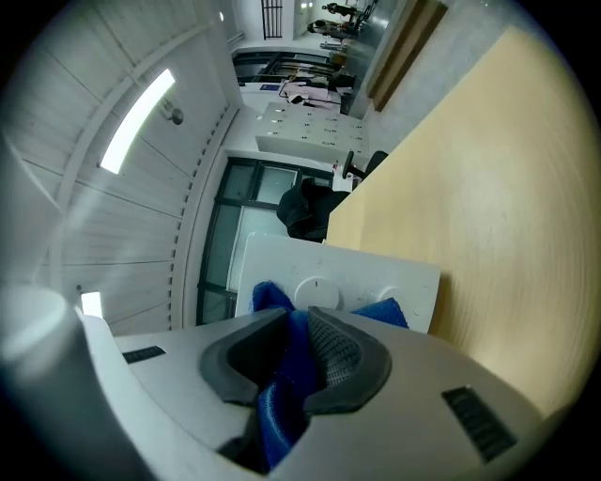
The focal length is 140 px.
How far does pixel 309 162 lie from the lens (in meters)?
2.531

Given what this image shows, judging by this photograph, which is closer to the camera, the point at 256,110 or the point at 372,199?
the point at 372,199

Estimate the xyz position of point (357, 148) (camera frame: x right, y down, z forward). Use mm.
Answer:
(1002, -1515, 2045)

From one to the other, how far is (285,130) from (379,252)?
2.476 meters

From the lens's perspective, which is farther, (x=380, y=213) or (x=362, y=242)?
(x=362, y=242)

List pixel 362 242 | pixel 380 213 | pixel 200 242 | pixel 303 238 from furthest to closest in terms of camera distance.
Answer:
pixel 200 242 → pixel 303 238 → pixel 362 242 → pixel 380 213

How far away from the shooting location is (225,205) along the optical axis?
2.745m

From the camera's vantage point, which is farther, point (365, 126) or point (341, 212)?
point (365, 126)

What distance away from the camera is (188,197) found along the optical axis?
85.20 inches

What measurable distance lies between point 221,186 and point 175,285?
2131 mm

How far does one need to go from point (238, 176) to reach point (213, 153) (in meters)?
0.700

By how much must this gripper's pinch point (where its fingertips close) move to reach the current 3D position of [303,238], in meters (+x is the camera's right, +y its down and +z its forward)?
(0.052, -0.062, 0.889)

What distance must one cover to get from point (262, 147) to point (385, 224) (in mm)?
2613

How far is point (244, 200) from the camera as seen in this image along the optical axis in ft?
8.603

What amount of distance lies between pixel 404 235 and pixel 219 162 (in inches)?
124.68

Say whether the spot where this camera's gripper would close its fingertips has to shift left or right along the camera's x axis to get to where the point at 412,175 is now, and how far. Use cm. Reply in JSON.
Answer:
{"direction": "right", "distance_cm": 26.1}

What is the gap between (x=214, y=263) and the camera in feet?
8.653

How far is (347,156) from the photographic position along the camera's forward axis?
107.0 cm

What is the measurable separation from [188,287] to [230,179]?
2.306 m

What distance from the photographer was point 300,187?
1.193 m

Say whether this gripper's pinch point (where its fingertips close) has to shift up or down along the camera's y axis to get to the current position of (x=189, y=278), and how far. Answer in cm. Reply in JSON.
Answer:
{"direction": "down", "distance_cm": 65.1}

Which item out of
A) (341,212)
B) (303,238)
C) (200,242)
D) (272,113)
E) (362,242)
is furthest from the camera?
(200,242)

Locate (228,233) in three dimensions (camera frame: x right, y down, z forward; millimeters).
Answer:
(-1384, -122, 2711)

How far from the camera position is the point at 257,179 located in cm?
272.4

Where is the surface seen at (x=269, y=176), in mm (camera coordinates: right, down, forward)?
(-559, -1297, 2748)

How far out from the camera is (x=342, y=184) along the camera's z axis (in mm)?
2438

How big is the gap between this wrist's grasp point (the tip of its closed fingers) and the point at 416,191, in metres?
0.326
